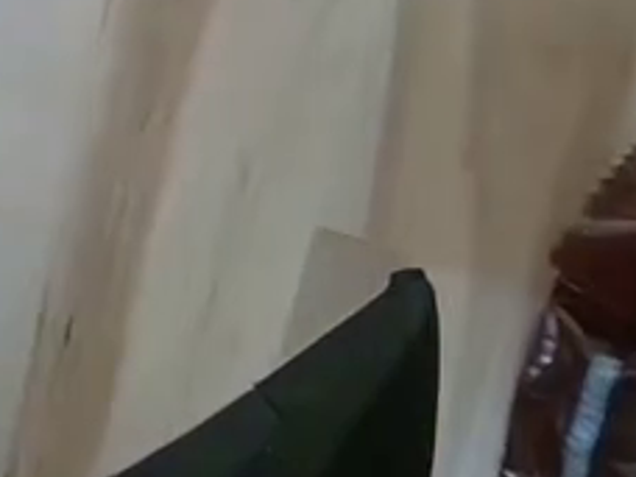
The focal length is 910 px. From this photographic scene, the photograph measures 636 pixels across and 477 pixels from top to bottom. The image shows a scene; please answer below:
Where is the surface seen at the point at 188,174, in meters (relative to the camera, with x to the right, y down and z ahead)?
(-0.021, -0.011, 0.163)

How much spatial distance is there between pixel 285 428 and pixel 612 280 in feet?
0.213

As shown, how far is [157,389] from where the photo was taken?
0.177 metres

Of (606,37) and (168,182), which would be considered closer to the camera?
(606,37)

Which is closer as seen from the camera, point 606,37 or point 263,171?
point 606,37

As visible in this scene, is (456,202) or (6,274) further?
(6,274)

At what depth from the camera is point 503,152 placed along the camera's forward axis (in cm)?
14.7

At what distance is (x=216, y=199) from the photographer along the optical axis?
16.3 centimetres

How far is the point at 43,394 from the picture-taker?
0.603 feet

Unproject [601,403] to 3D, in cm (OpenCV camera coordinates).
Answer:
(3.9, 2.3, 12.3)

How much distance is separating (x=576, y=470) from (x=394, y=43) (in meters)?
0.072

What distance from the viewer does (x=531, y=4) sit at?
13.9cm

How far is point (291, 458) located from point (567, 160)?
0.093m

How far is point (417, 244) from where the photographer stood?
15.5 cm

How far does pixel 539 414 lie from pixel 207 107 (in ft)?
0.247

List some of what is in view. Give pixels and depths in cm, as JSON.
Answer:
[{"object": "dark brown wrapped candy bar", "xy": [612, 439], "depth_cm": 12.5}]

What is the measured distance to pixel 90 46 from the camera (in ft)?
0.530

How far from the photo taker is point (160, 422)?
179mm
